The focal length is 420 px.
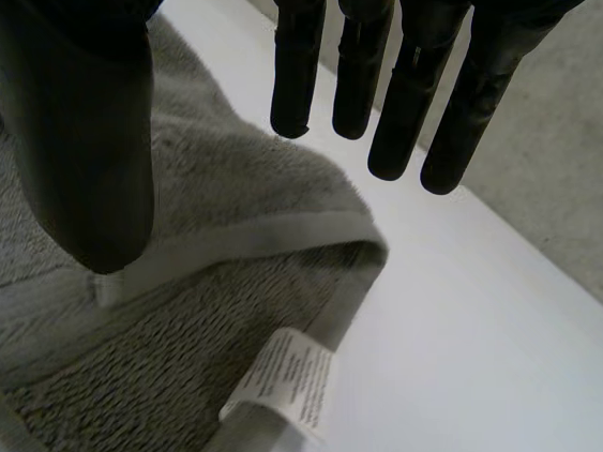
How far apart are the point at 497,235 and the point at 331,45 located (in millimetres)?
390

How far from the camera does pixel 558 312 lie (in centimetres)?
46.5

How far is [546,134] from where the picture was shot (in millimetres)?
574

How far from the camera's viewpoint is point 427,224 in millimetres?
433

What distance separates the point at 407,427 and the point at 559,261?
48.5cm

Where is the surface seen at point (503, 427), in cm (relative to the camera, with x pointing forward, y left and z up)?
(27.1, -13.1, -13.0)

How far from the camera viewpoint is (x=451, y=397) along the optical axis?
26.8 centimetres

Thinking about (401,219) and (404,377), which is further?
(401,219)

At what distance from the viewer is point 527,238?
0.62m

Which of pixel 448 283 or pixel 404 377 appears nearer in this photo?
pixel 404 377

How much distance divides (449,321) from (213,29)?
1.387 ft

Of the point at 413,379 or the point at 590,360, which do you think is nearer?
the point at 413,379

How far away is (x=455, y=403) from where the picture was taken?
26.6cm

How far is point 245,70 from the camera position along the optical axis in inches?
18.24

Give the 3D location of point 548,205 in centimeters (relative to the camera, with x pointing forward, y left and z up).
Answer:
(59.5, -34.6, 2.9)

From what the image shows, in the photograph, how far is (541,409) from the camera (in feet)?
1.00

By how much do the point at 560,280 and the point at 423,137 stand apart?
27.4cm

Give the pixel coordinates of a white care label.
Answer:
[286,381]
